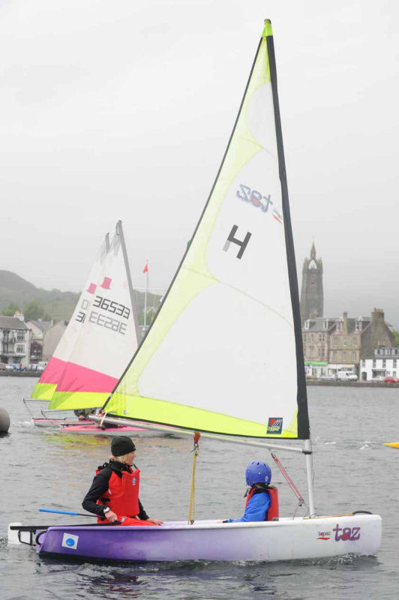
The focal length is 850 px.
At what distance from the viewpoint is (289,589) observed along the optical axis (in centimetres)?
1191

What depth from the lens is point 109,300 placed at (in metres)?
34.2

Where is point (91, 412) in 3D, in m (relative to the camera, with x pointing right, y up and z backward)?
(-4.49, -4.68, -35.53)

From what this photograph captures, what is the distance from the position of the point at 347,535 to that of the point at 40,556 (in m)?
4.59

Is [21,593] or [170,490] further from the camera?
[170,490]

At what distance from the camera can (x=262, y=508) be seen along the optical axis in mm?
12508

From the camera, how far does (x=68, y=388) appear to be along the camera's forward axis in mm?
33719

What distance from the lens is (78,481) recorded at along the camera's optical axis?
22781mm

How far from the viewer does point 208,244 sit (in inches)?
501

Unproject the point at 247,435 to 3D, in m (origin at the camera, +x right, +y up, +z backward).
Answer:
(0.70, -1.98, -12.48)

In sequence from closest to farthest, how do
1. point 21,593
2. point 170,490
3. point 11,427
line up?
point 21,593
point 170,490
point 11,427

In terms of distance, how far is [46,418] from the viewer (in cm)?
3800

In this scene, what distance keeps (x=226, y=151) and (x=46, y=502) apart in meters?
10.3

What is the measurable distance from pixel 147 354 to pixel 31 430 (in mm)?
28871

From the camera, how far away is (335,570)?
12828 mm

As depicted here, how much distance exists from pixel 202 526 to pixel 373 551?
3034mm

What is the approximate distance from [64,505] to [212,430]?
25.3 ft

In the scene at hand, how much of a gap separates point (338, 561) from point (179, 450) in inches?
769

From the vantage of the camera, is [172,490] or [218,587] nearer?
[218,587]

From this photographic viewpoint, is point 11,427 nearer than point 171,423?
No

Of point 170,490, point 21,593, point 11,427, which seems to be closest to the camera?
point 21,593

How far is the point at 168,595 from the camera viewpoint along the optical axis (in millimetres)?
11422

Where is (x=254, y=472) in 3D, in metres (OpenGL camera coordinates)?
(0.79, -2.48, -12.21)
